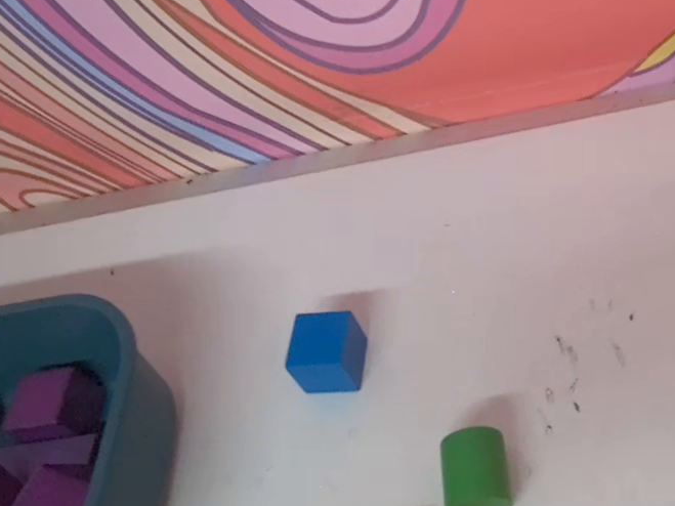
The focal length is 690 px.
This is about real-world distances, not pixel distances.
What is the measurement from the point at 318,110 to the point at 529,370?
23.8cm

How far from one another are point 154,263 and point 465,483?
26.5 cm

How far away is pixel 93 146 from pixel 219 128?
0.089 m

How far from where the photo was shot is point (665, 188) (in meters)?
0.373

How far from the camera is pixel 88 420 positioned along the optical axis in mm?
416

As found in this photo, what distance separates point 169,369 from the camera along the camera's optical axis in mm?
431

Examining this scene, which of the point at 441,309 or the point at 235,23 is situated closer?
the point at 441,309

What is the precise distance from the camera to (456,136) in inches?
18.64

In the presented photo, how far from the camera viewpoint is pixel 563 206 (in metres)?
0.393

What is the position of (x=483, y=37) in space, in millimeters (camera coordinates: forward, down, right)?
(435, -131, 96)

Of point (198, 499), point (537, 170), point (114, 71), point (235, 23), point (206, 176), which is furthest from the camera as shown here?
point (206, 176)

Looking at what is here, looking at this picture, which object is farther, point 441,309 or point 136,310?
point 136,310

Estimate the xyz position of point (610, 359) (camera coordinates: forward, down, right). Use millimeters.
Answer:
(330, 51, 139)

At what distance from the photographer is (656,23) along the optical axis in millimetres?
409

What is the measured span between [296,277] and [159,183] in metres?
0.169

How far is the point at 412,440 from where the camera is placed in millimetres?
349

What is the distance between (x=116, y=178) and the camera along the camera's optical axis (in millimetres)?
559

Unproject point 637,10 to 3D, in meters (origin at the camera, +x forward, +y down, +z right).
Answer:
(0.405, -0.146, 0.191)

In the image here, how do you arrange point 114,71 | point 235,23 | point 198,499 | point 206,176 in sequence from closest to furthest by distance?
point 198,499 < point 235,23 < point 114,71 < point 206,176

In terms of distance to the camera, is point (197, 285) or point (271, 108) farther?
point (271, 108)

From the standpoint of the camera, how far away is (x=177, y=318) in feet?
1.479

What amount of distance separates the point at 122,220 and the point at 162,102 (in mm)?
79

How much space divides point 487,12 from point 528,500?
27.4cm
